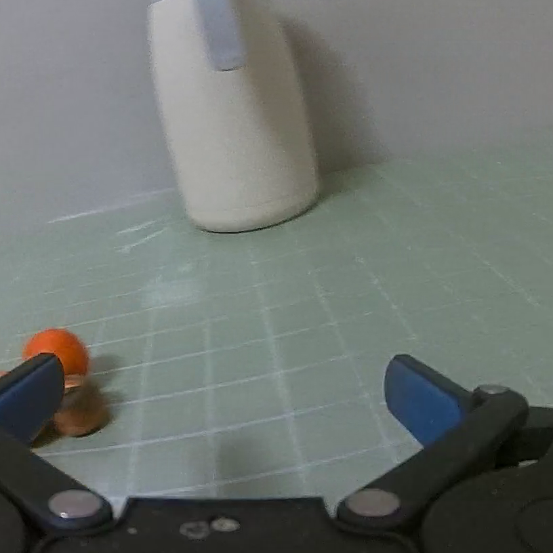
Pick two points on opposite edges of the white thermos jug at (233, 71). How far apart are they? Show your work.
True size ≈ 11.8 cm
Endpoints: (156, 90), (291, 57)
Size in pixels = √((291 - 156)² + (90 - 57)²) = 139 px
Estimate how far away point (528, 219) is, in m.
0.33
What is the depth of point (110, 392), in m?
0.26
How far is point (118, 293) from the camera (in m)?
0.38
